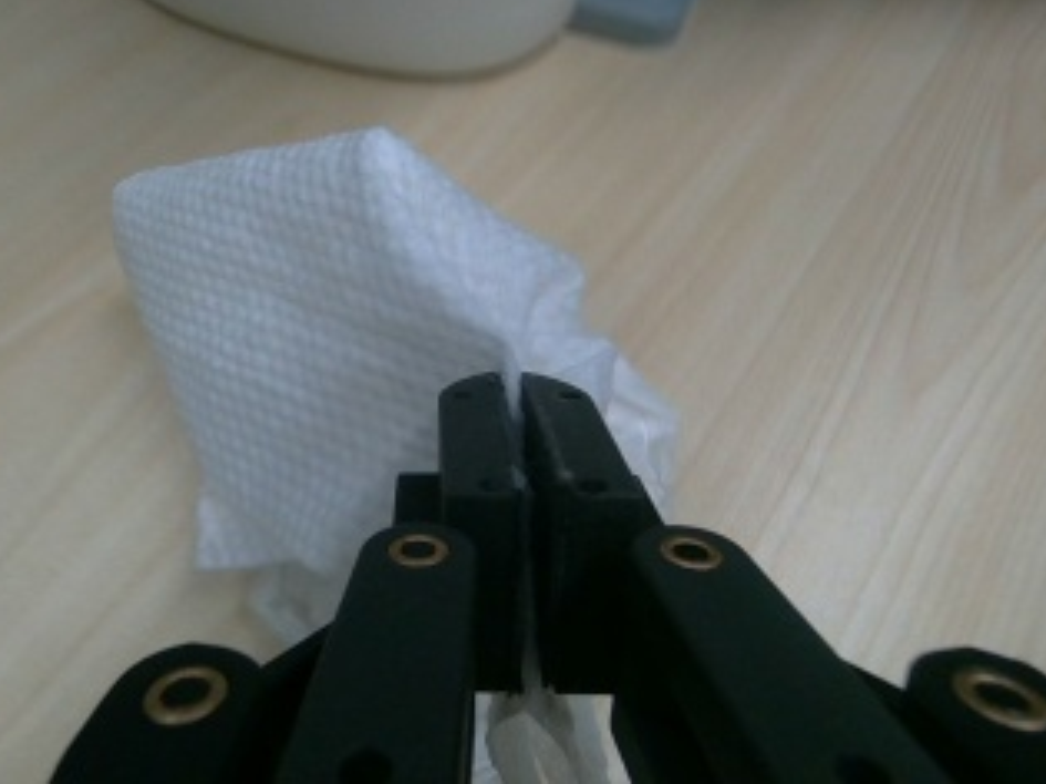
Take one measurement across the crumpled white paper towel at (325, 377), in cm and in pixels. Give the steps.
Physical size ≈ 8.9 cm
Edge pixels: (183, 414), (582, 312)
Apparent size = √((582 - 183)² + (414 - 312)²) = 412 px
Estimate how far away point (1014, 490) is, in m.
0.17
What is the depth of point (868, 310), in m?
0.19
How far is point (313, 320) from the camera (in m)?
0.14
